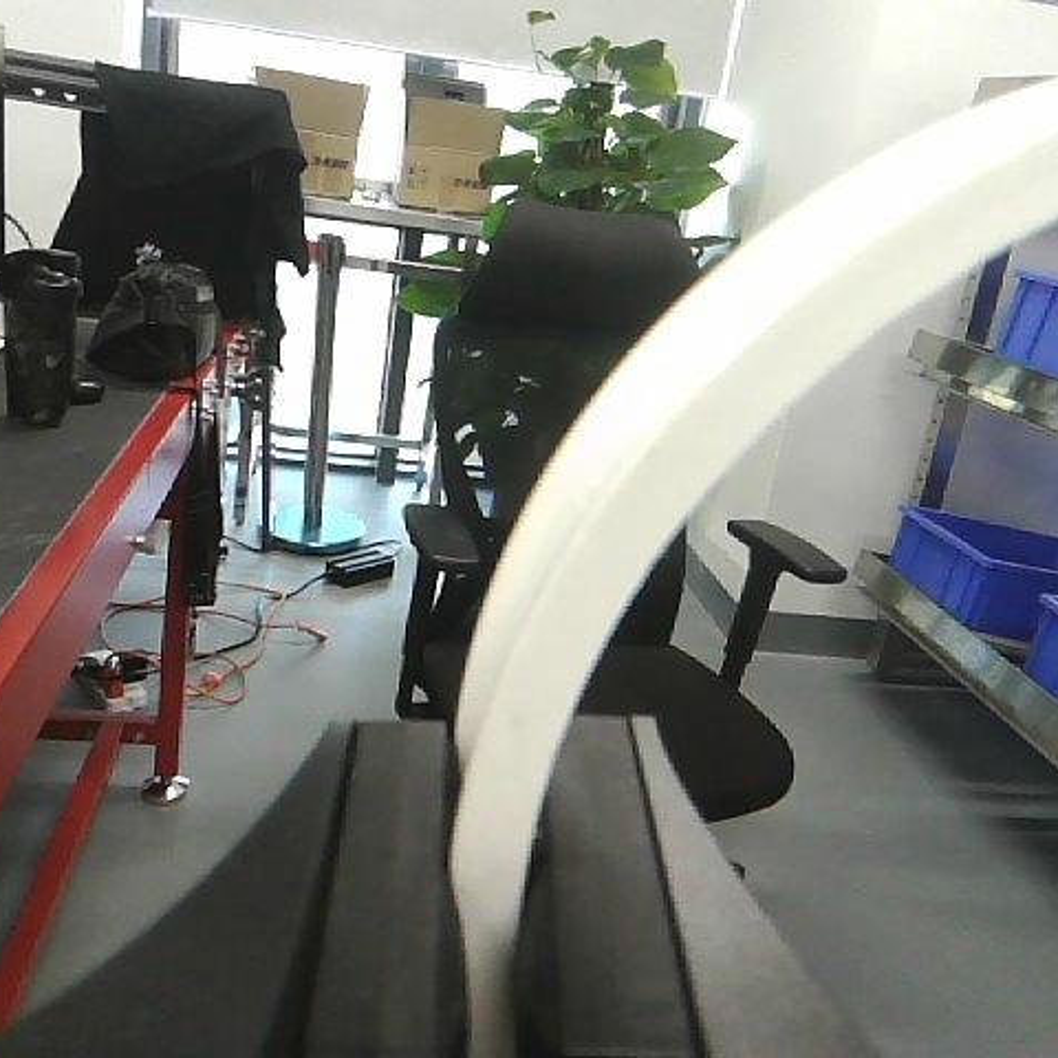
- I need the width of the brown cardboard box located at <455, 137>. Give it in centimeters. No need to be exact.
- 21 cm
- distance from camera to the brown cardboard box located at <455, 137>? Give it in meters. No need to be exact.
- 2.96 m
